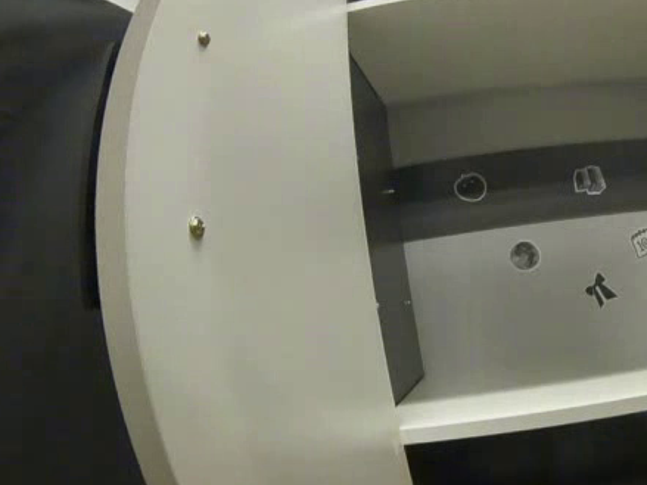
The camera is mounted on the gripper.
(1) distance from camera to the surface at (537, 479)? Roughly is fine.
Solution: 0.48 m
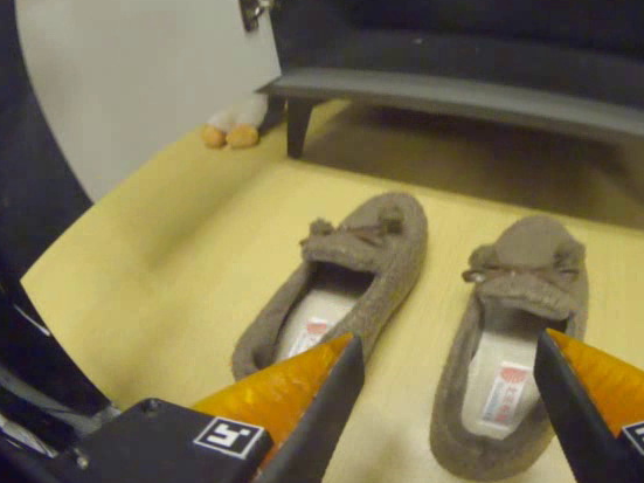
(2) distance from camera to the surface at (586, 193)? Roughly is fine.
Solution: 0.30 m
